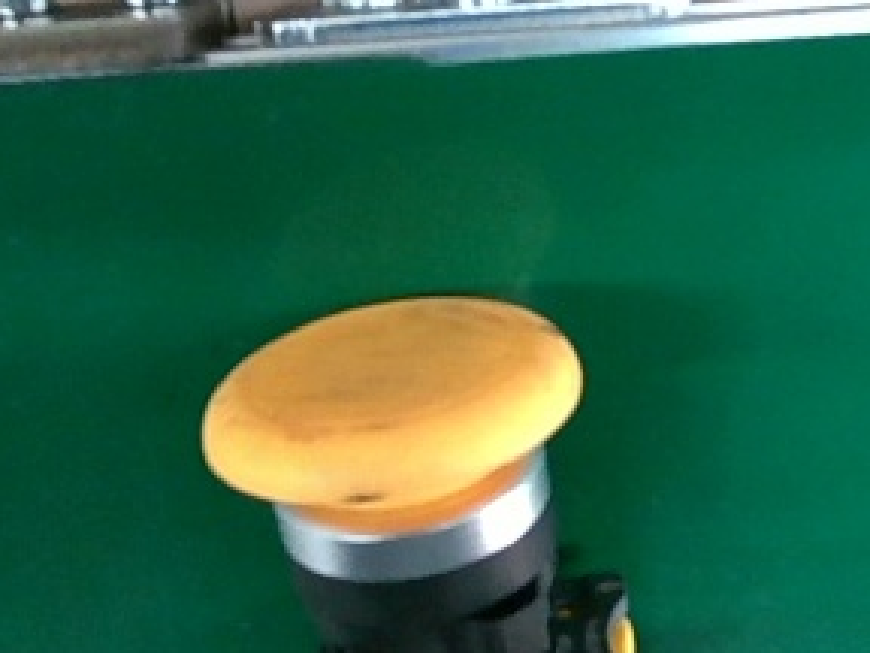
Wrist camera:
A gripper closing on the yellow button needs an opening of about 1.5 inches.
